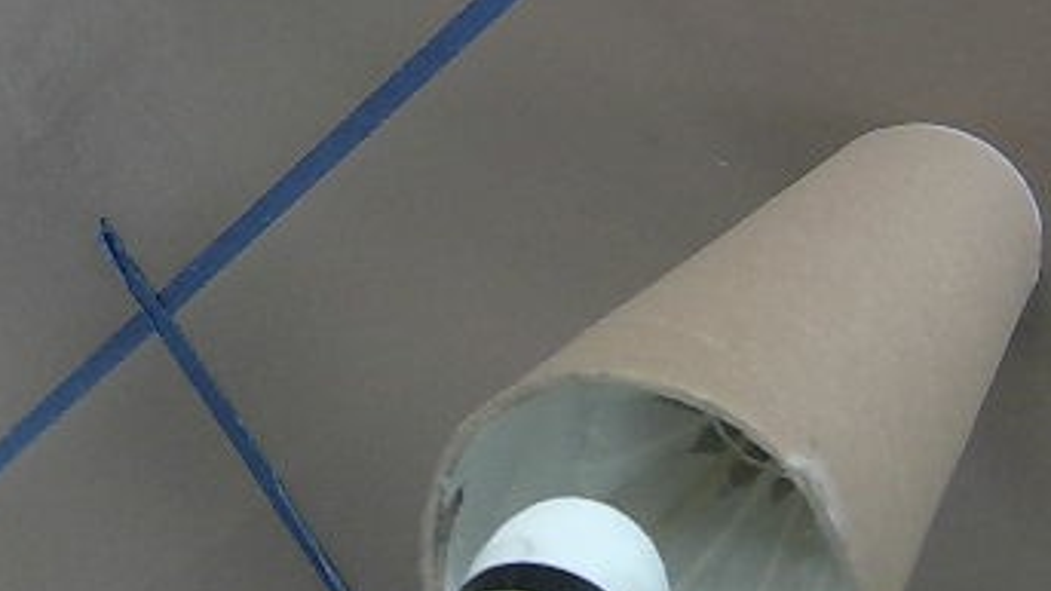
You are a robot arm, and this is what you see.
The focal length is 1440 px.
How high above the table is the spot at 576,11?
0.0 cm.

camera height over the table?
40.5 cm.

